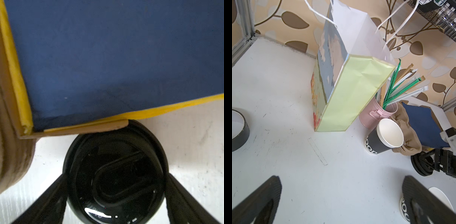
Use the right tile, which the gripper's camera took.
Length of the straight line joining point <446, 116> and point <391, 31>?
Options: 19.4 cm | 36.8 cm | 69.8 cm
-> 69.8 cm
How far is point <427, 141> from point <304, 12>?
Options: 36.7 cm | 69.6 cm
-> 69.6 cm
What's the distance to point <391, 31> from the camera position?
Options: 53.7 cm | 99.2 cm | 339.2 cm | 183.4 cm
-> 53.7 cm
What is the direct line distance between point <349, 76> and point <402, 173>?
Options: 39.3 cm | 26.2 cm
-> 39.3 cm
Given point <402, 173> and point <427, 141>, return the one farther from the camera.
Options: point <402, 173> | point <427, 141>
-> point <427, 141>
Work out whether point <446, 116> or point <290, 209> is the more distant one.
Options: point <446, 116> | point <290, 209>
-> point <446, 116>
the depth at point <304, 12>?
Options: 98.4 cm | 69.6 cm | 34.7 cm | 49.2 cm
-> 49.2 cm
